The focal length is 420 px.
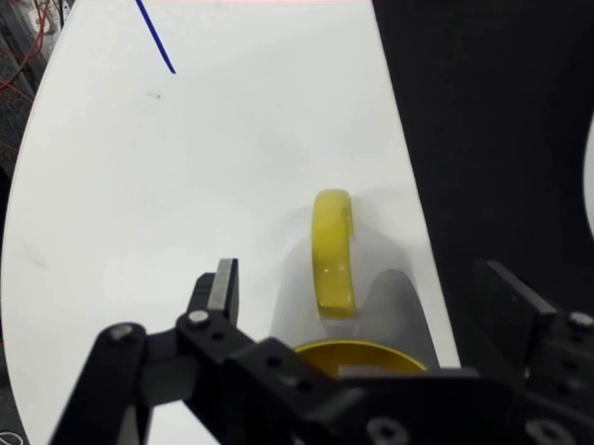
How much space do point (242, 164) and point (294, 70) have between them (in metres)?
0.06

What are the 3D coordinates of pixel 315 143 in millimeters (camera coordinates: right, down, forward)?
(10, -42, 229)

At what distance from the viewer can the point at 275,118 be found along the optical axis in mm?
224

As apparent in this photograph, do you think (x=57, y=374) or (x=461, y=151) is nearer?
(x=461, y=151)

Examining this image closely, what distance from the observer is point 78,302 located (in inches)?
11.78

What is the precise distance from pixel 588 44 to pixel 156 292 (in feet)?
0.90

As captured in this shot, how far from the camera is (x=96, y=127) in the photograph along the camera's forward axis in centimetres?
23.5

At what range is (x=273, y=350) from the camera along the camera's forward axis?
0.09 meters

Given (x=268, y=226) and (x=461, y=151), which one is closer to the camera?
(x=461, y=151)

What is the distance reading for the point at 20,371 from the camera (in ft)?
1.12

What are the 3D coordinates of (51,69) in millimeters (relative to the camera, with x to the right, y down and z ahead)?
(-133, -83, 221)

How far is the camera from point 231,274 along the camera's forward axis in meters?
0.14

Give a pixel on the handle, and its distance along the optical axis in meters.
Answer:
(332,253), 0.167 meters

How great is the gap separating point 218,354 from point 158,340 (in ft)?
0.07

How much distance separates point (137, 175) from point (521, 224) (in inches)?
8.60

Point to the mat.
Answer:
(498, 124)

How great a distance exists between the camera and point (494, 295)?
0.479ft

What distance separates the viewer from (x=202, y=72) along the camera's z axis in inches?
8.53

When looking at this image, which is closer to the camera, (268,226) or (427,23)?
(427,23)
